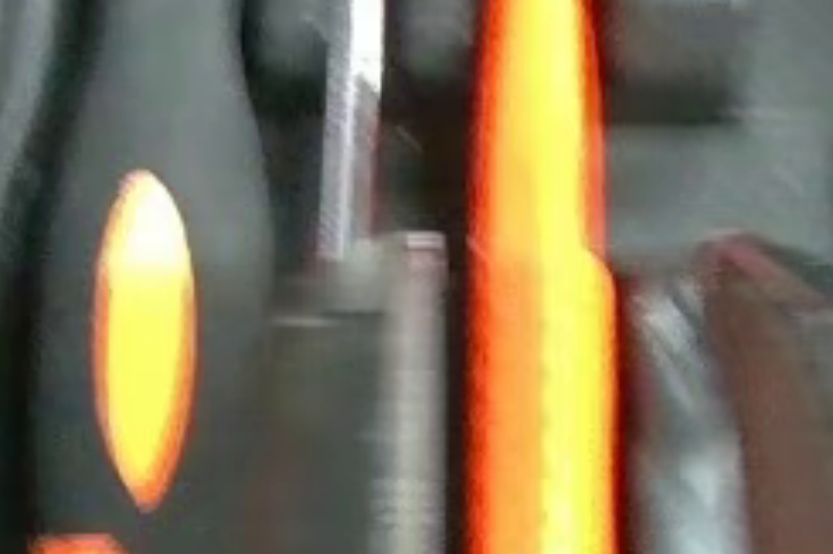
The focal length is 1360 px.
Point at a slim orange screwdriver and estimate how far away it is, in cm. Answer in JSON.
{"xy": [542, 283], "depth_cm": 13.5}
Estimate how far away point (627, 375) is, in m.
0.137
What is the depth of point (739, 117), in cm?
15.4
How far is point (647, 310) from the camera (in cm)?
13.9
